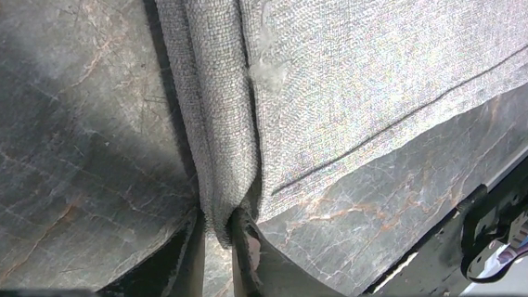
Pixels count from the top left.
From the wrist camera view, how far is the cloth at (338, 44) from the fingertips? Answer in a sentence. -> Distance from the claw tips to the cloth is estimated at 0.079 m.
